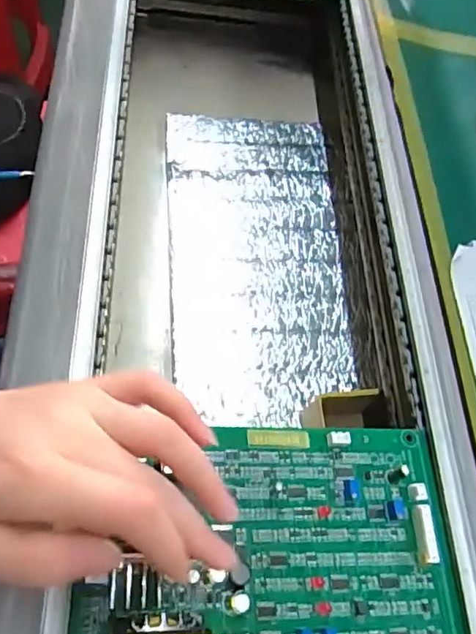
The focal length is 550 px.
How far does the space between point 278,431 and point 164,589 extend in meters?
0.098

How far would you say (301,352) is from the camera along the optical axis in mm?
438

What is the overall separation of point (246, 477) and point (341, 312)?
0.206 meters

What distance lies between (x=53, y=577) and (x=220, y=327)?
271 mm

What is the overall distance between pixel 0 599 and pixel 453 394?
0.260m

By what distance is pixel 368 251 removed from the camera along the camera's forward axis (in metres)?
0.415

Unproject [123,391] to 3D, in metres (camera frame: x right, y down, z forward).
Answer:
(-0.048, 0.031, 0.224)

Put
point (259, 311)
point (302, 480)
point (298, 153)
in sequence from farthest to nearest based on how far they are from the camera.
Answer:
1. point (298, 153)
2. point (259, 311)
3. point (302, 480)

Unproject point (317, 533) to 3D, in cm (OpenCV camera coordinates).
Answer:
(4.0, 11.1, 28.5)

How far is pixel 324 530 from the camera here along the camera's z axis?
28.7 cm

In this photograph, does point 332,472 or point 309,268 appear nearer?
point 332,472

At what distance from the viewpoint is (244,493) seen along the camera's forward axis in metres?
0.288

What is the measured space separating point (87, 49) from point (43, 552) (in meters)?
0.349

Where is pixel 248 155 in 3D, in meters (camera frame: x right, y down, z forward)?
(0.008, -0.153, 0.524)

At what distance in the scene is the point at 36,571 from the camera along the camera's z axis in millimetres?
182

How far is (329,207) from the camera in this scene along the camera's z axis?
0.510 m

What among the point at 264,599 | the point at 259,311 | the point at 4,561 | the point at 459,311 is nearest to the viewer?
the point at 4,561

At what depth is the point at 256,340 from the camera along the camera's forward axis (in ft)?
1.432

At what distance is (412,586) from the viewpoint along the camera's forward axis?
0.282m

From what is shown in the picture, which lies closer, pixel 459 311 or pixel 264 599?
pixel 264 599

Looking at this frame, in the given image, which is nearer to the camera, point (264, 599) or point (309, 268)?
point (264, 599)

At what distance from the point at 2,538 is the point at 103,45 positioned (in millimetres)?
348

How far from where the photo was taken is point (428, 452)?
0.319 meters
